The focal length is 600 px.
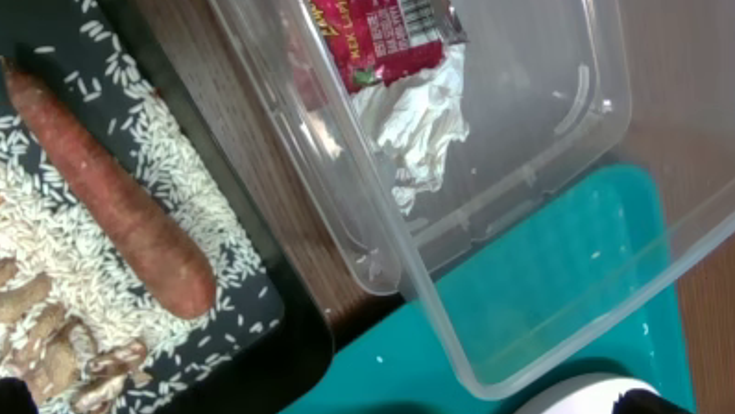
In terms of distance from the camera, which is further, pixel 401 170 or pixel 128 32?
pixel 401 170

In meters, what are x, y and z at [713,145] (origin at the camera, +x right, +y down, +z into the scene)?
(0.167, -0.030, 0.300)

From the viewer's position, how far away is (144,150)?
245 millimetres

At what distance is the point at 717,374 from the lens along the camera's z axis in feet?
1.75

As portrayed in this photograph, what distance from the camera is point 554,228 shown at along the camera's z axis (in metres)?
0.38

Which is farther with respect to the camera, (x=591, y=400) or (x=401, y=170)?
(x=591, y=400)

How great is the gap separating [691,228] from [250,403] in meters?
0.22

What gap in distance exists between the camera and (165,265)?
0.24 metres

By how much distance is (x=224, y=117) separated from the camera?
0.26m

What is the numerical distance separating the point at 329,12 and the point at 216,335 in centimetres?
16.5

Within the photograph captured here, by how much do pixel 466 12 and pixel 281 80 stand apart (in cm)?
10.1

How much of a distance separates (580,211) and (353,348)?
0.539ft

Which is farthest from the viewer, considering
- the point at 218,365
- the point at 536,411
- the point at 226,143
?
the point at 536,411

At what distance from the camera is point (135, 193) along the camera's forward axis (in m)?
0.24

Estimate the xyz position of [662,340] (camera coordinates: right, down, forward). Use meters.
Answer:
(0.220, 0.100, 0.466)

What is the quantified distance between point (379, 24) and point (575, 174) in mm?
180

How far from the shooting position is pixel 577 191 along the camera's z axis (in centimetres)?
37.1

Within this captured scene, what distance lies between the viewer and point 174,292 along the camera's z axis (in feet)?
0.81

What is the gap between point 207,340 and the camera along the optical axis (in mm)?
292

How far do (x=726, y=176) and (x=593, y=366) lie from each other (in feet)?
0.67

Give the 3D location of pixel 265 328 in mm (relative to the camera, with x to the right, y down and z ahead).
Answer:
(-53, 62, 306)

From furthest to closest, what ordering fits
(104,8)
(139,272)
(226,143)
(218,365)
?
(218,365) → (226,143) → (139,272) → (104,8)
